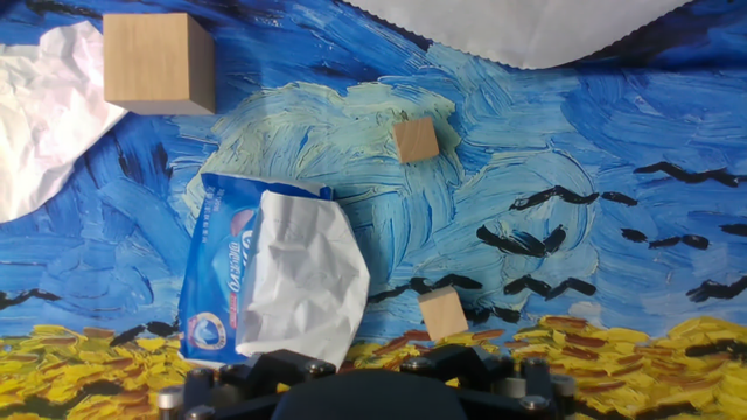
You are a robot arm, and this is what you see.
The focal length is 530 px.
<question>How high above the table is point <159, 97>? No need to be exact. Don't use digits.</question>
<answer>six centimetres</answer>
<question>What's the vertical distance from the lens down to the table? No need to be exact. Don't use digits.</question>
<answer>forty-two centimetres</answer>
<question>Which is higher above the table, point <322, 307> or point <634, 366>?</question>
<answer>point <322, 307></answer>
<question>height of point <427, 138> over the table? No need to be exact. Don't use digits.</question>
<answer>three centimetres</answer>
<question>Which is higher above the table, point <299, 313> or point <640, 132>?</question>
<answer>point <299, 313></answer>
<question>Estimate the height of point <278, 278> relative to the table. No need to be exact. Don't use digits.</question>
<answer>five centimetres</answer>
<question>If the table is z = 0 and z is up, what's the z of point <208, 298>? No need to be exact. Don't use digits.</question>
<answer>four centimetres</answer>
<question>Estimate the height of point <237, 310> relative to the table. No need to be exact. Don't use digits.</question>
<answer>five centimetres</answer>
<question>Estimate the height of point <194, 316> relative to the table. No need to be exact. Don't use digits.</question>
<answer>four centimetres</answer>
